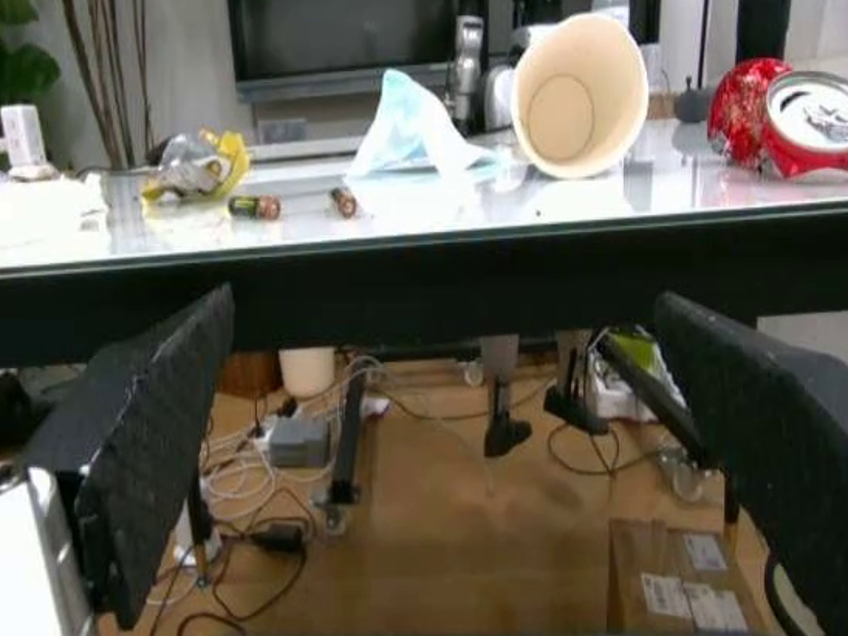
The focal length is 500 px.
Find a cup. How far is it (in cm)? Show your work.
Pixel: (570, 73)
Endpoints: (511, 108), (647, 85)
Span in pixels = √((647 - 511)² + (108 - 85)²) = 138 px
True span ≈ 9.2 cm
Depth = focal length · true span / span in pixels = 500 · 9.2 / 138 = 33.3 cm
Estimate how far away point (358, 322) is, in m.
0.267
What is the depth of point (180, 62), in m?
2.532
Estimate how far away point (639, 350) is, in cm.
189.2
